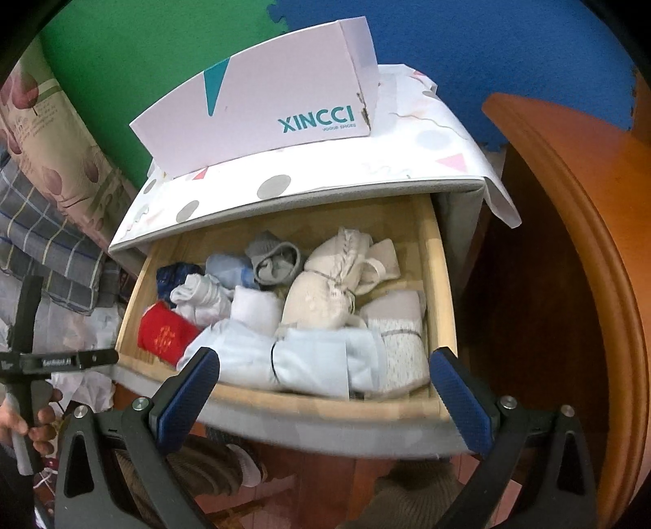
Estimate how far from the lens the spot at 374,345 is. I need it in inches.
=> 8 inches
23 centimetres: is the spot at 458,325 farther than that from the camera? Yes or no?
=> Yes
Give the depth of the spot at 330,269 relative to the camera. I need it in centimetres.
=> 24 centimetres
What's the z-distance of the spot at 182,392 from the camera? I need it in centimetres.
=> 7 centimetres
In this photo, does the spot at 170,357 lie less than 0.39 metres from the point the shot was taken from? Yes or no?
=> Yes
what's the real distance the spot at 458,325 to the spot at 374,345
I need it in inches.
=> 17 inches
